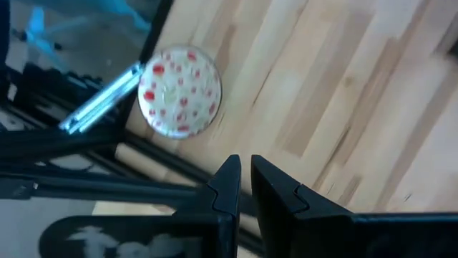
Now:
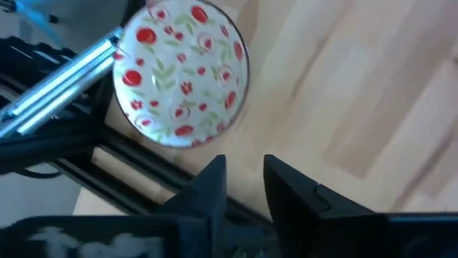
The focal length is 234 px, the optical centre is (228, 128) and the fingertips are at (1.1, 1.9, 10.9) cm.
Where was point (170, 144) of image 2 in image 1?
[174, 136]
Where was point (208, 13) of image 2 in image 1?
[198, 56]
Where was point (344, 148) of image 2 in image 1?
[287, 138]
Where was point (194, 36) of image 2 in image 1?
[188, 69]
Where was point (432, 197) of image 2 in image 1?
[342, 166]
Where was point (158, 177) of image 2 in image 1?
[164, 163]
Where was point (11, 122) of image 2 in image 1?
[76, 124]
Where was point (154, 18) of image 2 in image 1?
[164, 58]
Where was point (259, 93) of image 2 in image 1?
[231, 104]
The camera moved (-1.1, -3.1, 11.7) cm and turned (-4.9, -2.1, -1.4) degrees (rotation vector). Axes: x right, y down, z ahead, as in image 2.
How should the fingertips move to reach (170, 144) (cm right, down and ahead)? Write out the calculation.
In image 1: (174, 136)
Lens distortion: small
Corrected for the turn = (174, 136) rotated by (4.9, 2.1, 1.4) degrees = (183, 115)
Parallax in y = 115 − 144 = -29 px
Pixels from centre = 115 − 128 = -13 px
Depth = (focal length × move down − pixels from centre × move ahead) / parallax = (234 × (-3.1) − (-13) × 11.7) / (-29) = (-725.4 − (-152.1)) / (-29) = -573.3 / (-29) = 19.8 cm
Right of the camera = (x − centre x) × depth / focal length = (170 − 228) × 19.8 / 234 = -4.9 cm
Down from the camera = (y − centre y) × depth / focal length = (144 − 128) × 19.8 / 234 = 1.4 cm
From the fingertips = (right, down, depth) − fingertips = (-4.9, 1.4, 19.8) − (1.1, 1.9, 10.9) = (-6.0, -0.5, 8.9) cm
Between the fingers? no
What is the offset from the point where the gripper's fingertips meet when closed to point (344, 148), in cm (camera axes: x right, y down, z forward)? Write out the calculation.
In image 1: (287, 138)
Lens distortion: small
Corrected for the turn = (287, 138) rotated by (4.9, 2.1, 1.4) degrees = (296, 120)
Parallax in x = 296 − 344 = -48 px
Pixels from centre = 296 − 228 = 68 px
Depth = (focal length × move right − pixels from centre × move ahead) / parallax = (234 × (-1.1) − 68 × 11.7) / (-48) = (-257.4 − 795.6) / (-48) = -1053 / (-48) = 21.9 cm
Right of the camera = (x − centre x) × depth / focal length = (344 − 228) × 21.9 / 234 = 10.9 cm
Down from the camera = (y − centre y) × depth / focal length = (148 − 128) × 21.9 / 234 = 1.9 cm
From the fingertips = (right, down, depth) − fingertips = (10.9, 1.9, 21.9) − (1.1, 1.9, 10.9) = (9.8, 0.0, 11.0) cm
Between the fingers? no
